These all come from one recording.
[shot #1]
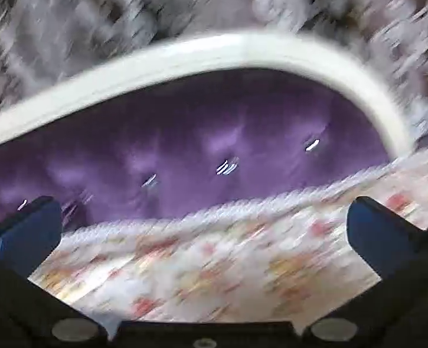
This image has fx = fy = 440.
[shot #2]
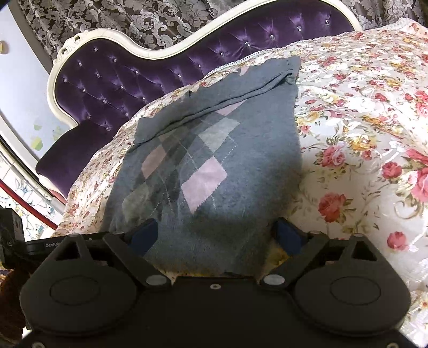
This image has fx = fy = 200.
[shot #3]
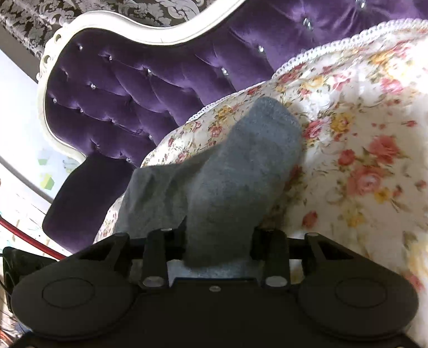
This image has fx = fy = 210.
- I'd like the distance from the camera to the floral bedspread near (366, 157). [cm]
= 11.1
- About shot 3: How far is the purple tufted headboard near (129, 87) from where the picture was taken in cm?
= 47.1
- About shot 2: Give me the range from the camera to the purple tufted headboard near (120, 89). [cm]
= 71.7
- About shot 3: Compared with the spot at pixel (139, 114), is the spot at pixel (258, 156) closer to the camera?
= Yes
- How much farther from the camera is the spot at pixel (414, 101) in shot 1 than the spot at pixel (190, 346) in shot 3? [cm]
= 48.7
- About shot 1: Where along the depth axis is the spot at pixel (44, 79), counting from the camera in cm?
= 51.1
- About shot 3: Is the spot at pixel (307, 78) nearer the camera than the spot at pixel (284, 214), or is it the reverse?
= spot at pixel (284, 214)
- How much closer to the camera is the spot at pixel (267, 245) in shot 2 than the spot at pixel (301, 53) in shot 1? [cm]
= 35.1
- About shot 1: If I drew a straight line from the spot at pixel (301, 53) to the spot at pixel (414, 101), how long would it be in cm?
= 17.2
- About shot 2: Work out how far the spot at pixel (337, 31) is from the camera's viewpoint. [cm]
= 41.2
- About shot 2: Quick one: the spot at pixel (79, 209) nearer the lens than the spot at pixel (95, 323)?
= No
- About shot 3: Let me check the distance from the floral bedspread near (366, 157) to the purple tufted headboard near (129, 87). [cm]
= 52.4
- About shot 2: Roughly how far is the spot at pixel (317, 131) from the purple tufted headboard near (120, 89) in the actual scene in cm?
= 81.5
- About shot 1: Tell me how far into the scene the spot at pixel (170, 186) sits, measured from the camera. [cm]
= 51.0
